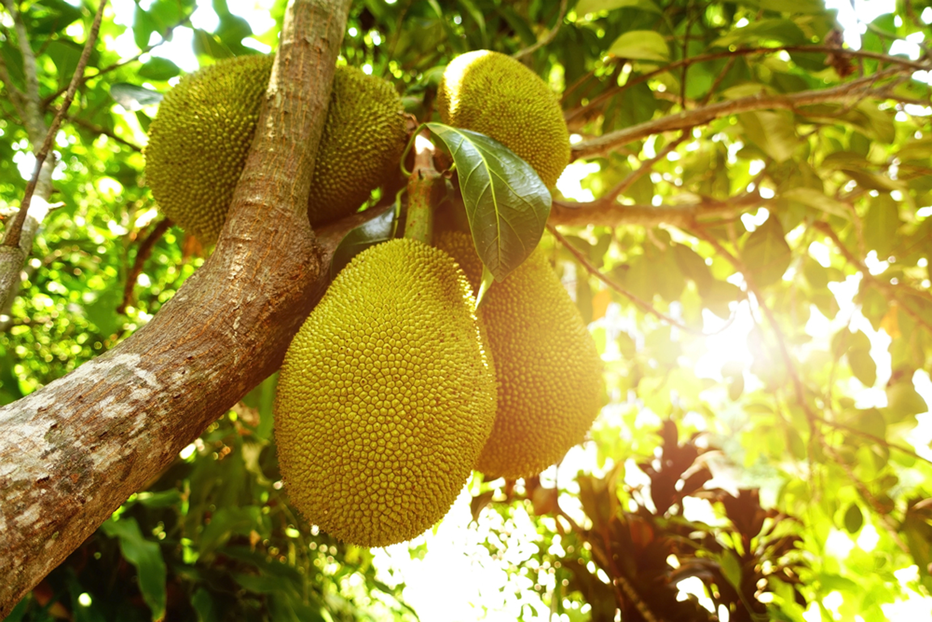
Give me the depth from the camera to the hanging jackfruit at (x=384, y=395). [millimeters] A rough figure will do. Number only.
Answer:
611
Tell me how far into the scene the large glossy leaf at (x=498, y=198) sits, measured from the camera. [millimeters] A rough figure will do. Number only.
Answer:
690
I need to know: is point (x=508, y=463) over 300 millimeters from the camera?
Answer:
yes
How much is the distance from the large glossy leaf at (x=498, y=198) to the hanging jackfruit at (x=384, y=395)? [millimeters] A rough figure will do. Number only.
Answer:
253
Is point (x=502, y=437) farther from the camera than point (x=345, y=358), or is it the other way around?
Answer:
point (x=502, y=437)
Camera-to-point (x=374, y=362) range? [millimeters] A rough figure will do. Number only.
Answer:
625
